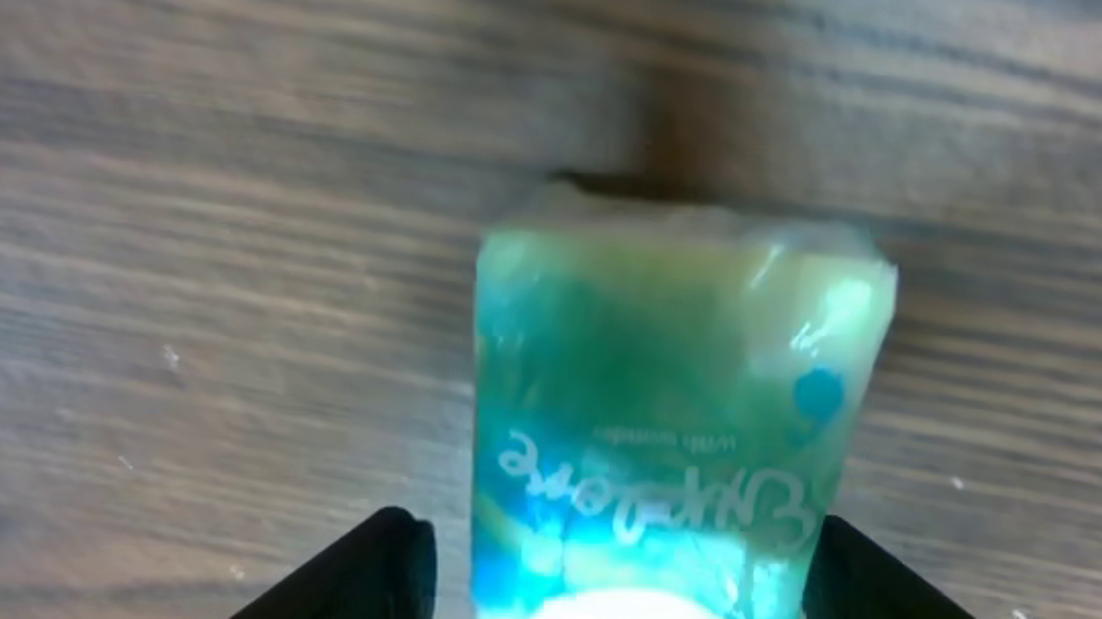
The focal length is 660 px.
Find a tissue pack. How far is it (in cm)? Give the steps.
Pixel: (671, 434)
Edge pixels: (475, 444), (846, 449)
Apparent size = √((846 - 475)² + (449 - 444)²) = 371 px
Real size ≈ 4.5 cm
Depth = focal length · real size / apparent size = 660 · 4.5 / 371 = 8.0 cm
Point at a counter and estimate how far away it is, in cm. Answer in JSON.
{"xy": [204, 190], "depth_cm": 10.9}
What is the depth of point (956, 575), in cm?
12.2
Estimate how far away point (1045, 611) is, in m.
0.123
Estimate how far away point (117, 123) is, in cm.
10.6
